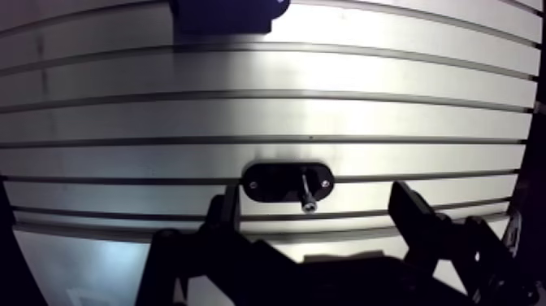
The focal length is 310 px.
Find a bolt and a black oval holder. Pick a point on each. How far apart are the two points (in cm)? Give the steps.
Bolt: pixel (306, 194), depth ≈ 32.0 cm
Black oval holder: pixel (272, 181), depth ≈ 34.6 cm
Difference across the image ≈ 3.7 cm
Depth difference = 34.6 - 32.0 = 2.6 cm
Total distance = √(difference across the image² + depth difference²) = √(3.7² + 2.6²) = 4.5 cm
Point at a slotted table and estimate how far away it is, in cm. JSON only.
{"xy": [422, 106], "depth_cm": 33.1}
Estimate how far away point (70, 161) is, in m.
0.337
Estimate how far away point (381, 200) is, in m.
0.374
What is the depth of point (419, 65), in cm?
31.4
